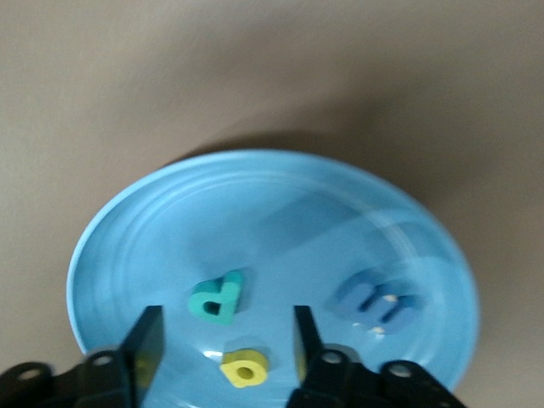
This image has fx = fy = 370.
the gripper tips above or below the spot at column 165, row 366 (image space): above
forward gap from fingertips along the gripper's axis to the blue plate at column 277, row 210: 12 mm
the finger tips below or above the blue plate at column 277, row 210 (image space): below
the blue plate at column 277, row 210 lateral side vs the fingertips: right
